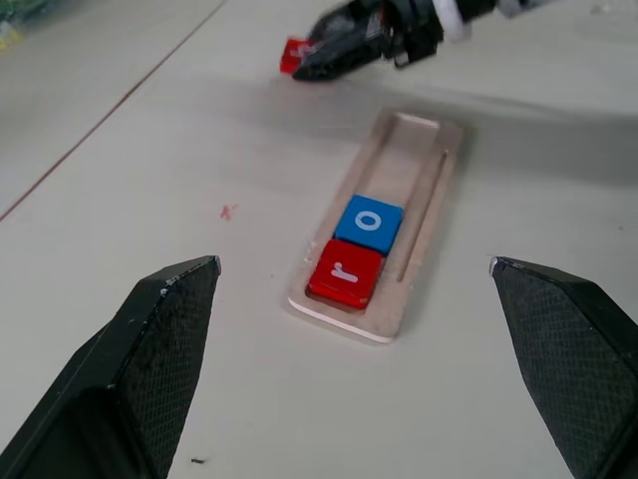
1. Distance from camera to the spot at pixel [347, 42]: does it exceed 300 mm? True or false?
false
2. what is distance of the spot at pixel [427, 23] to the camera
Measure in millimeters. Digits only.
226
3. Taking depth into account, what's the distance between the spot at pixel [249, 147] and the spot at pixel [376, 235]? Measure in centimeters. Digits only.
11
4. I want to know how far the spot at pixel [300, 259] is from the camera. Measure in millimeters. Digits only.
214
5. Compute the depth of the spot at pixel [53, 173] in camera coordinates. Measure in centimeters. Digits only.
25
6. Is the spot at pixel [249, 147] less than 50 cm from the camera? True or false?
true
